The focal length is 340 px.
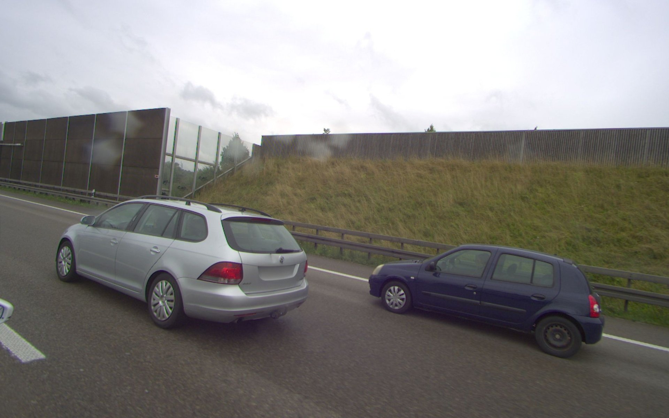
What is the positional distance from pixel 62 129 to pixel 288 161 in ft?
70.0

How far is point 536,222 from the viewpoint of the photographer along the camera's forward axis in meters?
16.4

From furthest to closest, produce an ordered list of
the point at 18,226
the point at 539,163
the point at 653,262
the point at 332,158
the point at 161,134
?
the point at 332,158, the point at 161,134, the point at 539,163, the point at 653,262, the point at 18,226

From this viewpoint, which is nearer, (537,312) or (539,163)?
(537,312)

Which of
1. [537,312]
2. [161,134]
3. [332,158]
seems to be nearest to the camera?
[537,312]

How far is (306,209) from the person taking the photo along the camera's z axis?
22.1m

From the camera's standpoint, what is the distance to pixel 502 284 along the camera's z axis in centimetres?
531

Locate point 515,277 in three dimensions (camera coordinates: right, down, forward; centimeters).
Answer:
(288, 91, 551)

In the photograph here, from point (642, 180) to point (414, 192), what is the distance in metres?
11.3

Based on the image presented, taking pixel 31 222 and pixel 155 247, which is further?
pixel 31 222

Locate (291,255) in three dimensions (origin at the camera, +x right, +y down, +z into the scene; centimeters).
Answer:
(-42, 34, 325)

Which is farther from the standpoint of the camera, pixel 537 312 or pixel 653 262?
pixel 653 262

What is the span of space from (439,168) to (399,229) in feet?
22.4

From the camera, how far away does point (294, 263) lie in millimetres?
3262

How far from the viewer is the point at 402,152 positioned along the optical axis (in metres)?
26.0

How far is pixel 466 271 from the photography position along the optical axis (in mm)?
5609

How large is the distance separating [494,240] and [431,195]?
17.0 ft

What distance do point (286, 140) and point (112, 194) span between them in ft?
48.2

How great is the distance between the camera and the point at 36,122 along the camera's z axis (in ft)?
115

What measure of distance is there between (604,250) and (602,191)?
484 centimetres

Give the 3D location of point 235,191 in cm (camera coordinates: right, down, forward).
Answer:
(-773, -199, 2644)

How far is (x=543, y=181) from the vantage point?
19.2m

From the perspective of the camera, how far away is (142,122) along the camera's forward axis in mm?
24580
